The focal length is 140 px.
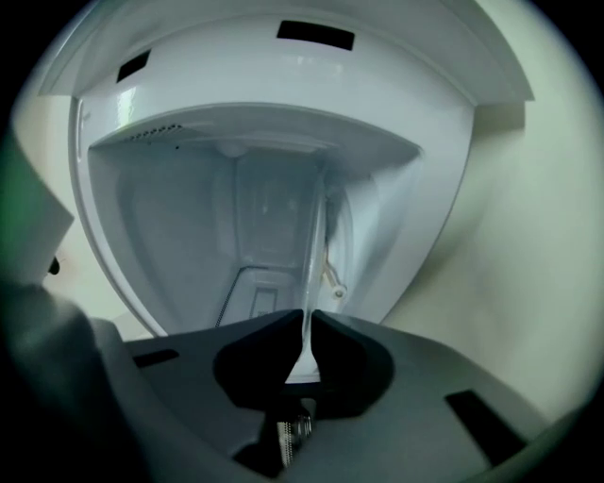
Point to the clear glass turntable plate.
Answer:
[313, 244]

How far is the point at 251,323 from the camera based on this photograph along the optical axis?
0.076 m

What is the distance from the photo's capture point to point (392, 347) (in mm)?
52

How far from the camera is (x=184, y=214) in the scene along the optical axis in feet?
0.534
